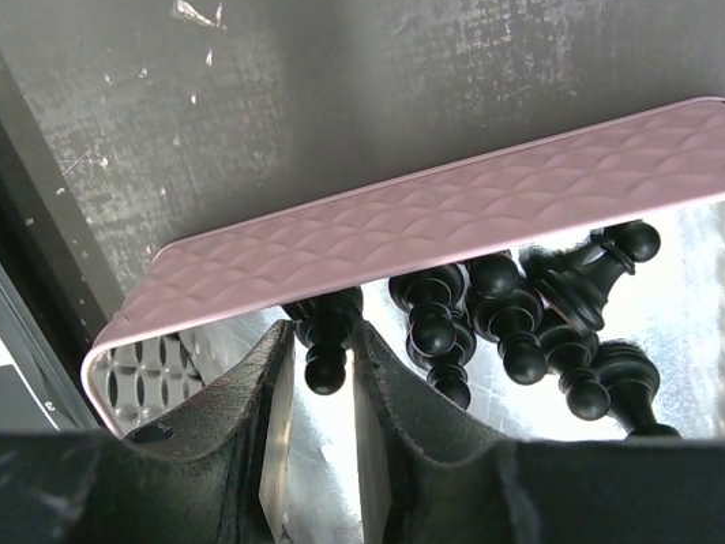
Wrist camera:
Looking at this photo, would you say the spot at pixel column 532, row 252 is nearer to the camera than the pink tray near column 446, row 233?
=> No.
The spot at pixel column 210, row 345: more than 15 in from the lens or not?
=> No.
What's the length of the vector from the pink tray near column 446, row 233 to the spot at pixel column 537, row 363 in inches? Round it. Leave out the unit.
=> 2
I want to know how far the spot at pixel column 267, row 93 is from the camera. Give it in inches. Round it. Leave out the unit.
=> 5
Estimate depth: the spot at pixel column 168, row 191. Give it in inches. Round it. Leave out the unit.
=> 6
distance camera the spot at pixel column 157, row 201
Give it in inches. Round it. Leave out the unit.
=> 6
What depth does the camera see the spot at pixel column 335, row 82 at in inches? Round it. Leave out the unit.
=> 5
